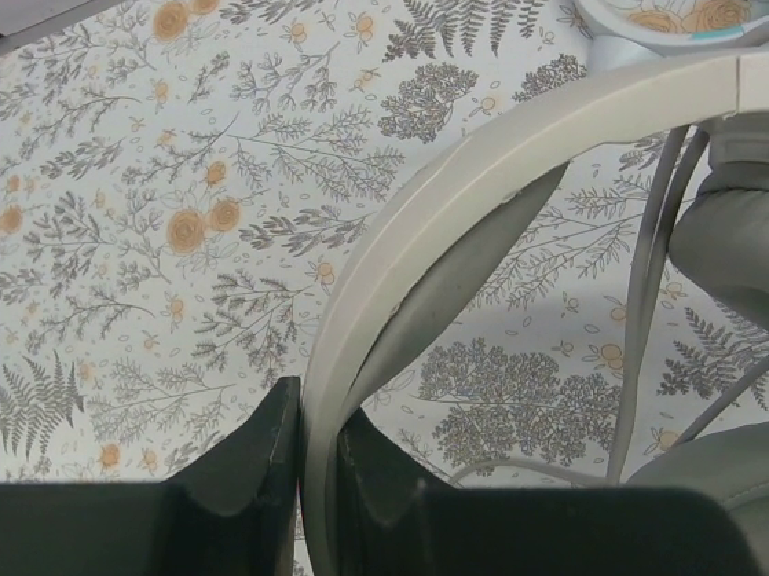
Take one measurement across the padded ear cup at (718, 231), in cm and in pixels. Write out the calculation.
Actual size: about 3.2 cm
Opposite edges: (718, 167), (718, 300)
Size in the image = 300 - 167 = 133 px
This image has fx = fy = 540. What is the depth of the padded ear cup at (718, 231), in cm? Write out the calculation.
Depth = focal length * actual size / size in the image = 540 * 3.2 / 133 = 13.0 cm
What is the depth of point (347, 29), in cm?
42.2
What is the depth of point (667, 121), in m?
0.093
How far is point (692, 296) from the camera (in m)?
0.319
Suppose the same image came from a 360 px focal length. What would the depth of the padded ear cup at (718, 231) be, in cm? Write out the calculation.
Depth = focal length * actual size / size in the image = 360 * 3.2 / 133 = 8.7 cm
